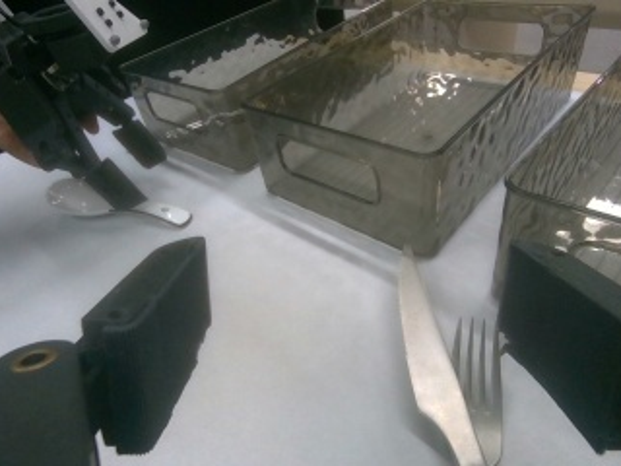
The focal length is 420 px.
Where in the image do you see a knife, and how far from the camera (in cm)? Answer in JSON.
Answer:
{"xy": [425, 358], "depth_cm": 19.8}

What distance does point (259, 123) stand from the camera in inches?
11.46

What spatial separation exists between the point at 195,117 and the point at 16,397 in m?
0.336

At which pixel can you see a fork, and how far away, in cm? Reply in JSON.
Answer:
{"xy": [476, 387], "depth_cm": 19.7}

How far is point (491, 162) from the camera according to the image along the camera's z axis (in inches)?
10.87

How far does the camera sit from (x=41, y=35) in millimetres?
252

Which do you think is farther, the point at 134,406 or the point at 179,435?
the point at 179,435

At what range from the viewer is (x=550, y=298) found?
0.263 feet

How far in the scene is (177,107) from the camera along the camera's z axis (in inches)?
14.55

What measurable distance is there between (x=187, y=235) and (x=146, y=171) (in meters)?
0.118

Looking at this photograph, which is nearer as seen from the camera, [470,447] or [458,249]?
[470,447]

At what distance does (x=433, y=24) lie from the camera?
1.406 ft

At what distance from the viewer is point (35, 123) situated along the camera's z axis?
0.266 m

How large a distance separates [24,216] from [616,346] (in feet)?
1.410

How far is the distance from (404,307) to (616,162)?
0.690 feet

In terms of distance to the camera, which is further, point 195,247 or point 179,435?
point 179,435

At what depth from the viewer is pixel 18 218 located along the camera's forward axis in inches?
14.62

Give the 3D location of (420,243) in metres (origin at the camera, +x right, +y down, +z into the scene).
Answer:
(0.066, 0.006, 0.255)

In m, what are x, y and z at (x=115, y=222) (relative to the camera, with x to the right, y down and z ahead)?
(-0.159, -0.009, 0.345)
